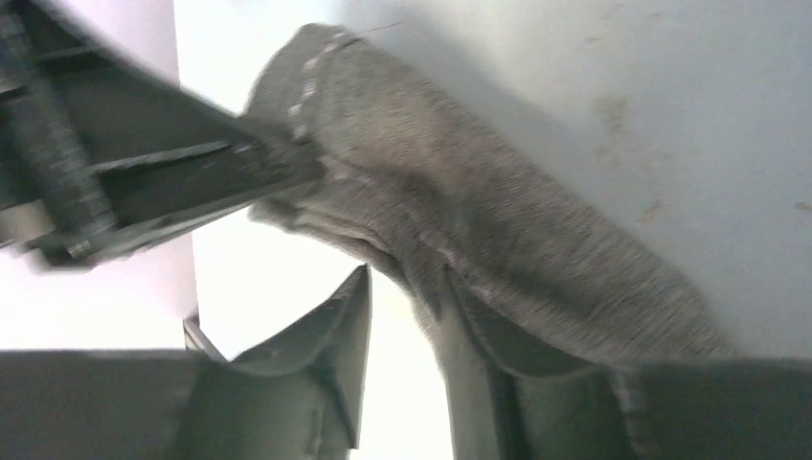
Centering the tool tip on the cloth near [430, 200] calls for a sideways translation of 1.0 cm right.
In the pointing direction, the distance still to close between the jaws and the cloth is 3.5 cm.
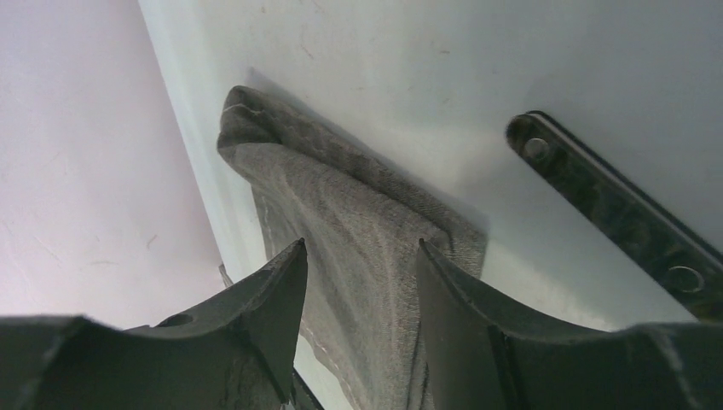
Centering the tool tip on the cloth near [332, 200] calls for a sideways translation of 1.5 cm left.
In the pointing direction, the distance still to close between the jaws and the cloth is 4.1 cm.
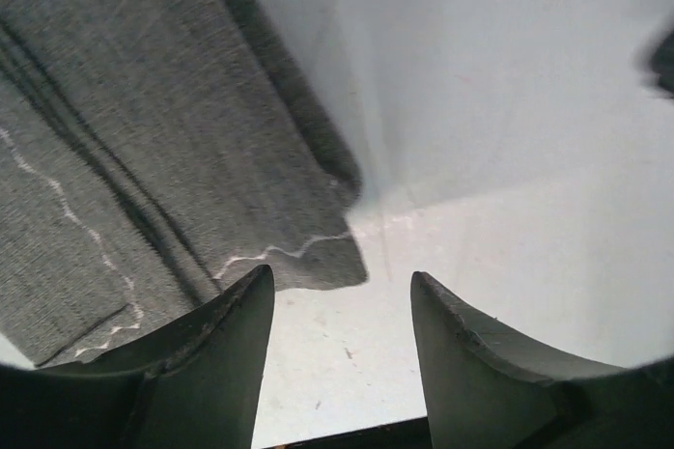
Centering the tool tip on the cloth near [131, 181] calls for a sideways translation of 8.3 cm left.
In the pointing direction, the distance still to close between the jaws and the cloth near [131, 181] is 4.1 cm.
